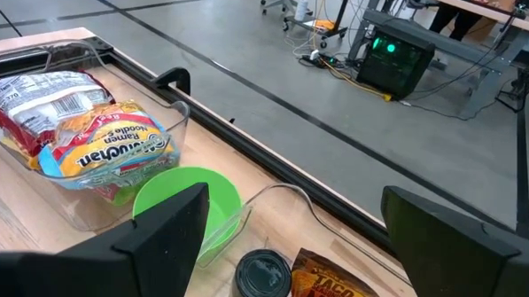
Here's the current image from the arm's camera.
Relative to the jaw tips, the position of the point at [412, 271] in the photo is lower.
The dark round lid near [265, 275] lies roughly 14 cm from the fingertips.
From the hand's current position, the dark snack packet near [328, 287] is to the right.
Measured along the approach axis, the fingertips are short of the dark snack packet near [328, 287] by 10 cm.
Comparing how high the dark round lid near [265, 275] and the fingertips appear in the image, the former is lower.
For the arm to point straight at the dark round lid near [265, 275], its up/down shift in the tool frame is 11 cm down.
